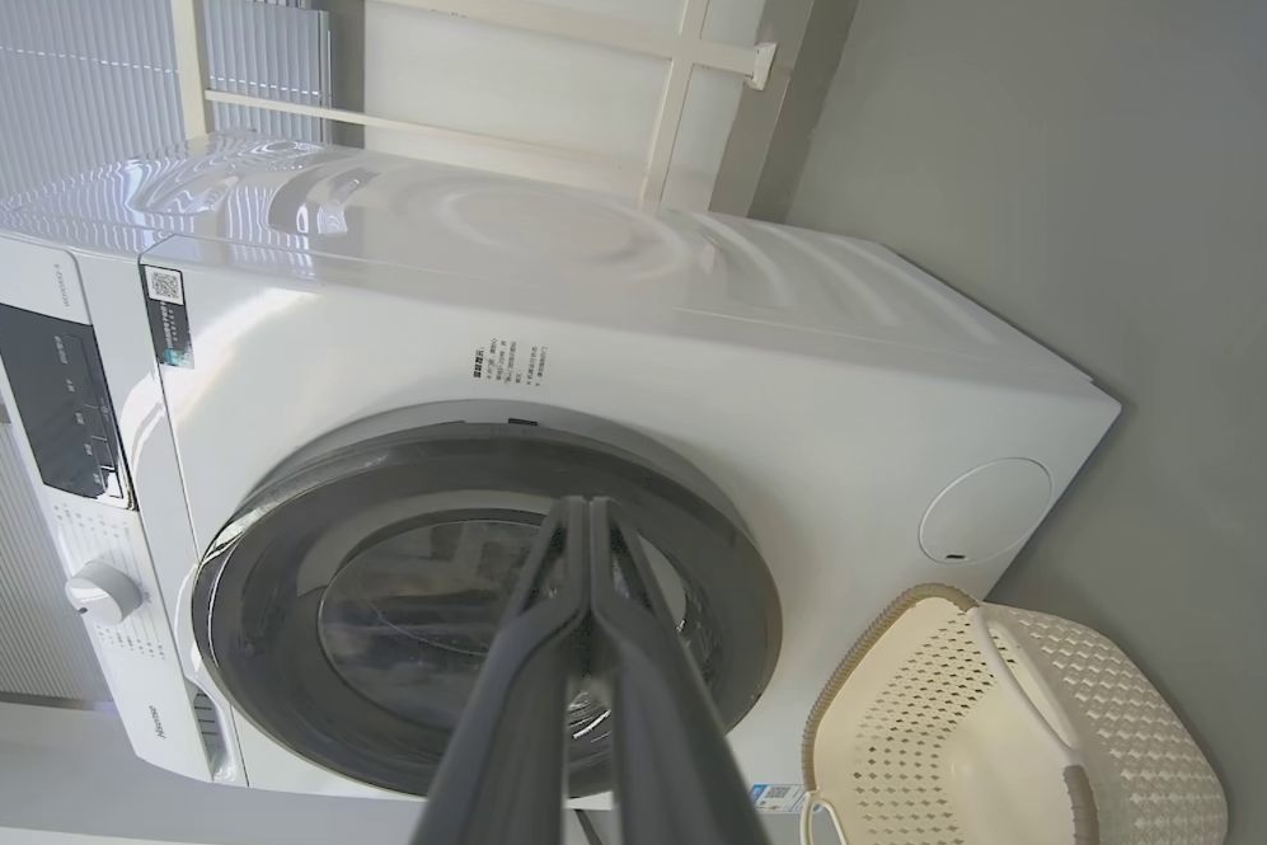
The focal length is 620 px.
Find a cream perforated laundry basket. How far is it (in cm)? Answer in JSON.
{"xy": [1003, 760], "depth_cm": 52.5}
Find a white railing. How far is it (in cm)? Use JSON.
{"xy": [680, 45], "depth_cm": 94.5}
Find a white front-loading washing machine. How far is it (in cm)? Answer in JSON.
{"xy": [342, 347], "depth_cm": 37.9}
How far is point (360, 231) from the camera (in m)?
0.428
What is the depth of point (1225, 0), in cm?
39.4
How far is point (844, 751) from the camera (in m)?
0.566
